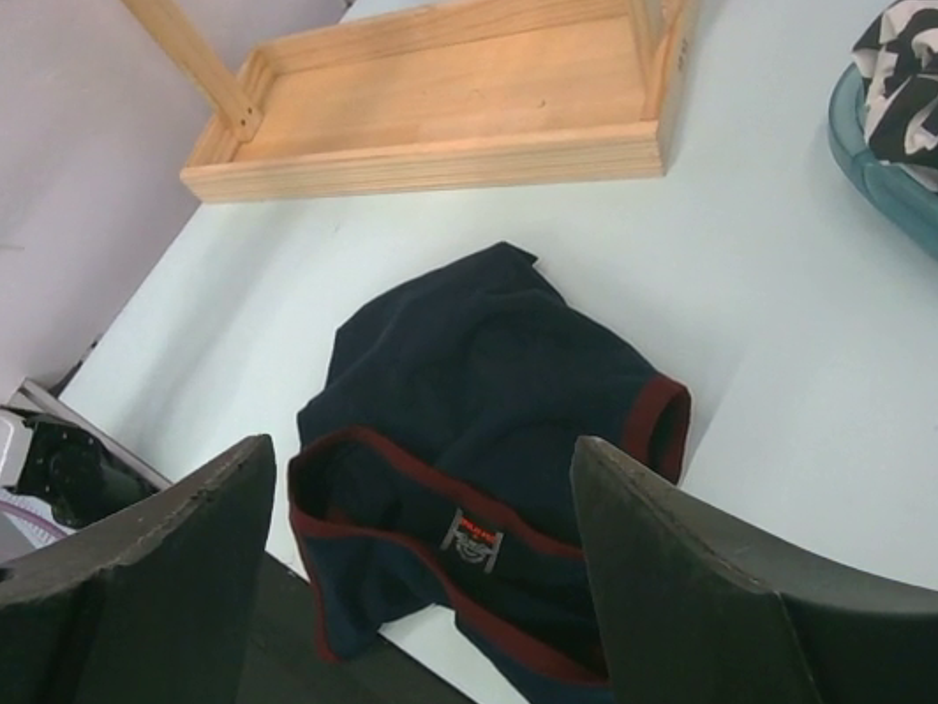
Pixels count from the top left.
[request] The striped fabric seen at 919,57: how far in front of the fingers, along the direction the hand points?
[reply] About 32 cm along the axis.
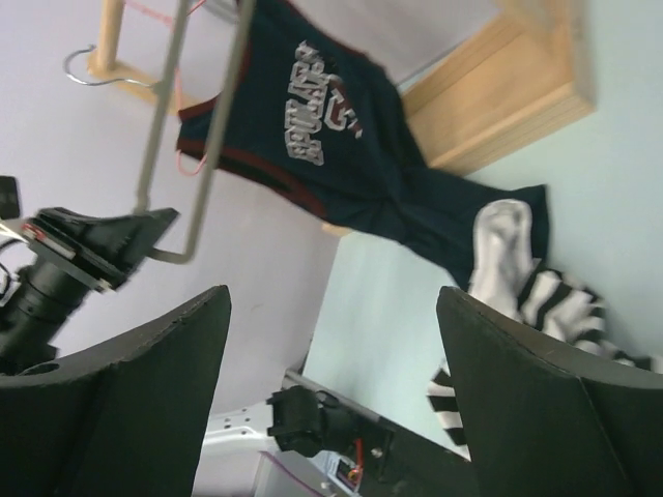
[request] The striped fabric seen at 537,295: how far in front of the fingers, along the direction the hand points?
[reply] About 15 cm along the axis.
